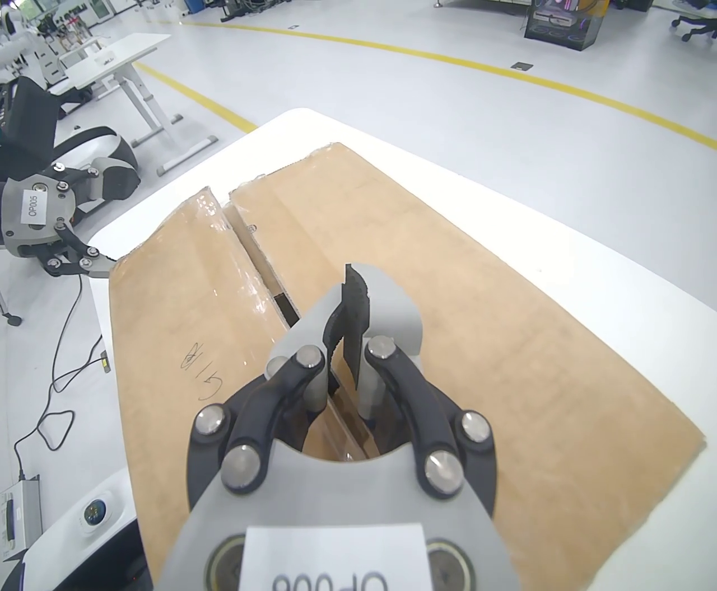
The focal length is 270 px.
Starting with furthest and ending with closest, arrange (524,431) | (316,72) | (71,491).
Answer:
(316,72), (71,491), (524,431)

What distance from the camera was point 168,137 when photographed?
6.359 ft

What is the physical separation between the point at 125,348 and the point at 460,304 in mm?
214

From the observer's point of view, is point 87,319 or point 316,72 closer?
point 87,319

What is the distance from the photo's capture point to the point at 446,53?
194.0 cm

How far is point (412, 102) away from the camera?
1664 mm

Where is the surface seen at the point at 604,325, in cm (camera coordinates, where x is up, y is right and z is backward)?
(-4.2, 27.4, -26.8)

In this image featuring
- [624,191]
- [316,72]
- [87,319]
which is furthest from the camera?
[316,72]

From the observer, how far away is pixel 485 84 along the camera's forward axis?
163.6 centimetres

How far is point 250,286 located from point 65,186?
239 mm

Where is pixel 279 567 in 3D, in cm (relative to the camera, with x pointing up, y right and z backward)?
(-4.8, -1.1, -4.2)

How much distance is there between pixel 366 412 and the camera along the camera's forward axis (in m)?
0.09

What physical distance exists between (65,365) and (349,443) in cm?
166.5

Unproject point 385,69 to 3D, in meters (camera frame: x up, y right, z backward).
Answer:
(1.651, 0.285, -1.958)

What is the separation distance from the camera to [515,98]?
1518 millimetres

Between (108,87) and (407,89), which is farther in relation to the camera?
(108,87)

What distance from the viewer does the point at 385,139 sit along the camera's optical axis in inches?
59.78

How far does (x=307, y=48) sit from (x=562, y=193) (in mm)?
2640

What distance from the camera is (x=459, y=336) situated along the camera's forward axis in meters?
0.14

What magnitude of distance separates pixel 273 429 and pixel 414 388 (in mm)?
39

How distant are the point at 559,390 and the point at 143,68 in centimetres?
497.3

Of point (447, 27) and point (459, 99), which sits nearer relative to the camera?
point (459, 99)

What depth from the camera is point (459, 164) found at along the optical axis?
1.31 meters
